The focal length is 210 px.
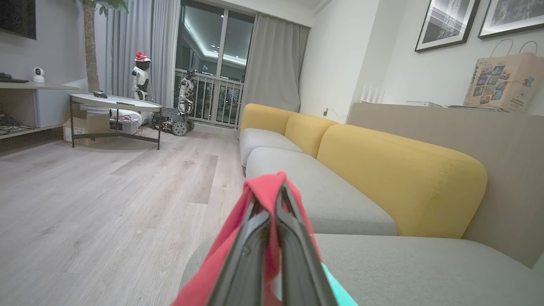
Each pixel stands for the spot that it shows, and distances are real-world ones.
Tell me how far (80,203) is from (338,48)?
2875 millimetres

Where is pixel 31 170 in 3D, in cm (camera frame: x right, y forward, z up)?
(-163.2, 137.3, -11.6)

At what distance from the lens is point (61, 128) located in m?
2.15

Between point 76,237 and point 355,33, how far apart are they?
282.2cm

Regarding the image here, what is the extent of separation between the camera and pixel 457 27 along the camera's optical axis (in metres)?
1.50

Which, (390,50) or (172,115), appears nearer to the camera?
(390,50)

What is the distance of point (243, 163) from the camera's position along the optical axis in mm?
2030

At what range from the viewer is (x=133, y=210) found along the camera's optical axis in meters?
1.20

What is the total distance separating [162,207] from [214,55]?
3368 millimetres

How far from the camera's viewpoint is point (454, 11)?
1540mm

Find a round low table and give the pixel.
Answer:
[114,104]

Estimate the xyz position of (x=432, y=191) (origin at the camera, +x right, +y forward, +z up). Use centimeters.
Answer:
(65.0, 85.0, -15.5)

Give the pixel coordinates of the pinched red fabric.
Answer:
[267, 191]

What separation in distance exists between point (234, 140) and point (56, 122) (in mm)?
2206

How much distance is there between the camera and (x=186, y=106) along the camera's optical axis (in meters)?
3.30

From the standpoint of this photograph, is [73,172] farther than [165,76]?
No

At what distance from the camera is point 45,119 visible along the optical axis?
174.1cm

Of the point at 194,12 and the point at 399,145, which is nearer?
the point at 399,145

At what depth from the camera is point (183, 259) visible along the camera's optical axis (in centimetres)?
92.6
